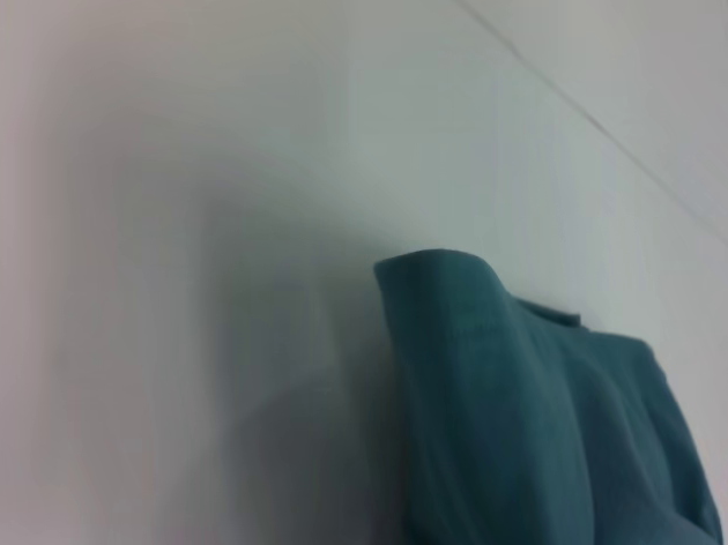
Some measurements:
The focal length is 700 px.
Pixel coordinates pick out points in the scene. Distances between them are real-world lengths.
**So how far is the spot at pixel (341,36) from the spot at pixel (433,177)?**
0.077 m

**Range to the spot at pixel (341,36)?**
0.303 m

**I want to know how far the spot at pixel (283,44) is from the camera.**
0.274 m

